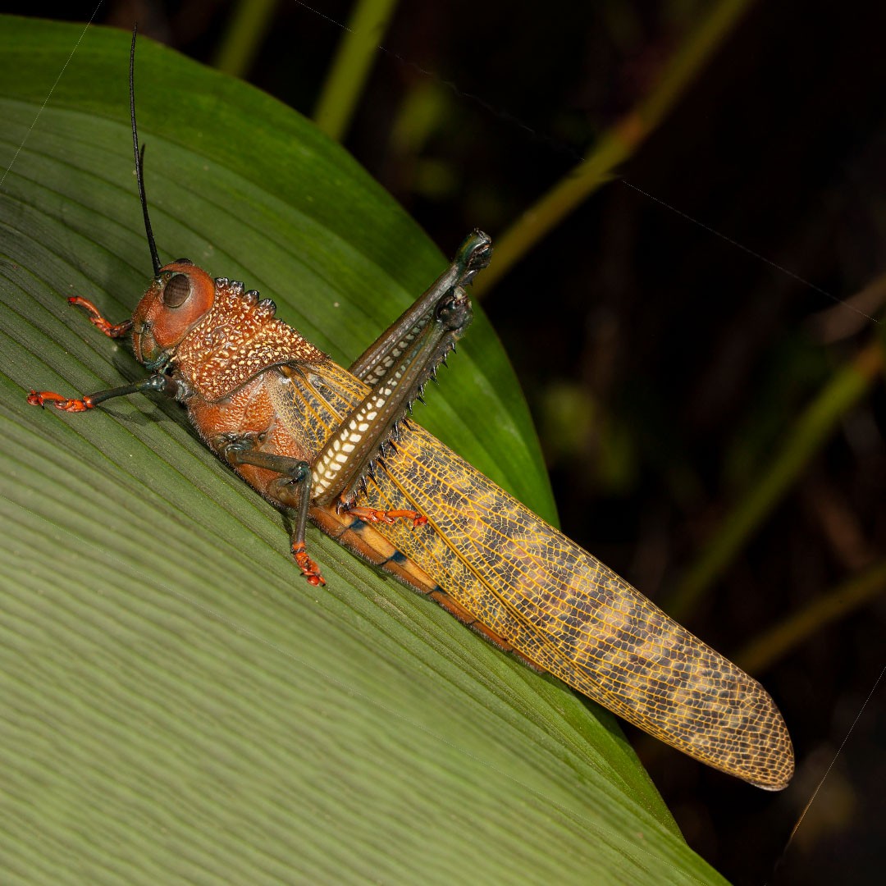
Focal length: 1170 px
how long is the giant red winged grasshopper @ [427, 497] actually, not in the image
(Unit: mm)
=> ~108 millimetres
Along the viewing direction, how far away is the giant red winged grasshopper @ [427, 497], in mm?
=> ~157 millimetres
